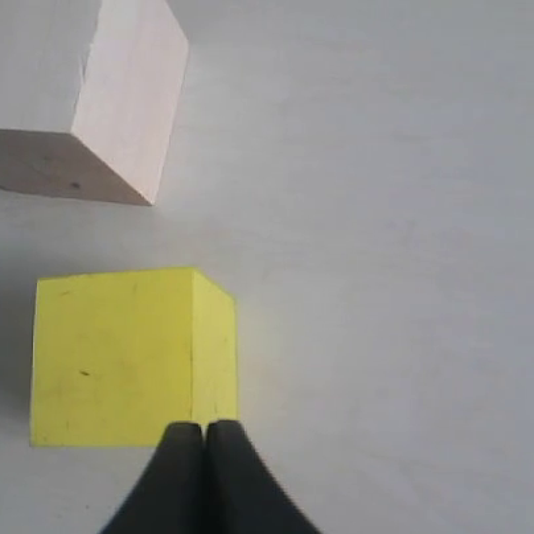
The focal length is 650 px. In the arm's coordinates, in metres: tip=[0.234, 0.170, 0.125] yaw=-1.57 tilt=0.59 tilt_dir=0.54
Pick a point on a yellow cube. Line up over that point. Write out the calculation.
Yellow cube: pixel (135, 348)
Spot straight below the gripper: (311, 426)
Gap right in the picture ≈ -0.051 m
Gap up in the picture ≈ 0.028 m
Picture right, in the arm's axes = (cos(yaw), sin(yaw)) = (cos(-1.57), sin(-1.57)) = (0.001, -1.000)
Picture up, in the arm's axes = (-sin(yaw), cos(yaw)) = (1.000, 0.001)
Move = gap right * picture right + gap up * picture up = -0.051 * (0.001, -1.000) + 0.028 * (1.000, 0.001) = (0.028, 0.051) m
Goal = tip + move = (0.234, 0.170) + (0.028, 0.051) = (0.262, 0.221) m
Distance to move = sqrt(0.028^2 + 0.051^2) = 0.058 m
Lined up already (within 0.02 m)? 0.058 >= 0.02, so no
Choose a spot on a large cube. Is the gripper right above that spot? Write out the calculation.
Large cube: pixel (49, 95)
Spot straight below the gripper: (311, 426)
Gap right in the picture ≈ -0.080 m
Gap up in the picture ≈ 0.114 m
Picture right, in the arm's axes = (cos(yaw), sin(yaw)) = (cos(-1.57), sin(-1.57)) = (0.001, -1.000)
Picture up, in the arm's axes = (-sin(yaw), cos(yaw)) = (1.000, 0.001)
Move = gap right * picture right + gap up * picture up = -0.080 * (0.001, -1.000) + 0.114 * (1.000, 0.001) = (0.114, 0.080) m
Goal = tip + move = (0.234, 0.170) + (0.114, 0.080) = (0.348, 0.250) m
Distance to move = sqrt(0.114^2 + 0.080^2) = 0.139 m
Lined up (within 0.02 m)? 0.139 >= 0.02, so no
